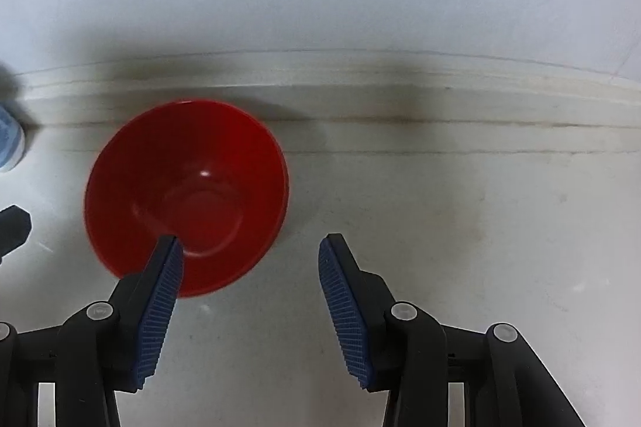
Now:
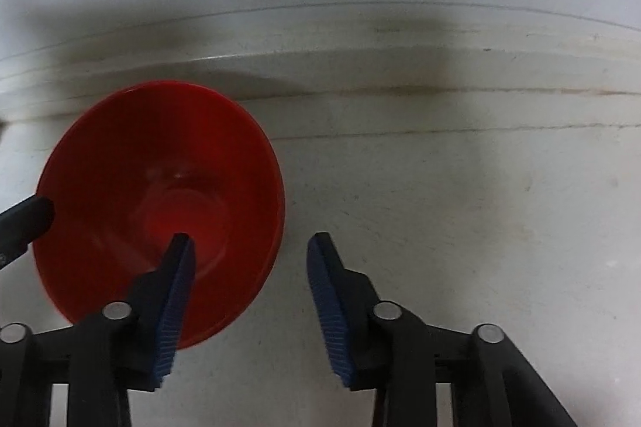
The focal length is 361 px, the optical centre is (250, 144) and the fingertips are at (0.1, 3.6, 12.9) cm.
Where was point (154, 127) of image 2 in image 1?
[188, 133]
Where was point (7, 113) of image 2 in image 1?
[44, 117]
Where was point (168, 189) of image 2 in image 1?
[193, 184]
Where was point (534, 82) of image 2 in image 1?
[490, 115]
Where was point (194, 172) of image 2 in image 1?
[215, 171]
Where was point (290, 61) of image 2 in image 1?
[294, 92]
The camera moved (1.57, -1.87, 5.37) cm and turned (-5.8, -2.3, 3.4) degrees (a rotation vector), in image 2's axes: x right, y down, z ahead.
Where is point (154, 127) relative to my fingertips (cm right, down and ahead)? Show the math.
Same point in image 1: (188, 133)
Lens distortion: small
With the camera's turn undone = (188, 133) rotated by (5.8, 2.3, -3.4) degrees = (201, 100)
Disparity in x = 201 − 154 = 47 px
Pixels from centre = 201 − 250 = -49 px
Depth = (focal length × move right − pixels from centre × move ahead) ÷ disparity = (361 × 1.57 − (-49) × 5.37) ÷ 47 = (566.77 − (-263.13)) ÷ 47 = 829.9 ÷ 47 = 17.7 cm
Right of the camera ≈ -4.9 cm
Down from the camera ≈ -0.9 cm
From the fingertips = (right, down, depth) − fingertips = (-4.9, -0.9, 17.7) − (0.1, 3.6, 12.9) = (-5.0, -4.5, 4.8) cm
Between the fingers? no
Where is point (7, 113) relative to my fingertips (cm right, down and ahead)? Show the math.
Same point in image 1: (44, 117)
Lens distortion: too large to triangulate
Depth by eye ≈ 24.0 cm
Right of the camera ≈ -19.5 cm
Down from the camera ≈ -2.5 cm
From the fingertips = (right, down, depth) − fingertips = (-19.5, -2.5, 24.0) − (0.1, 3.6, 12.9) = (-19.6, -6.1, 11.1) cm
Between the fingers? no
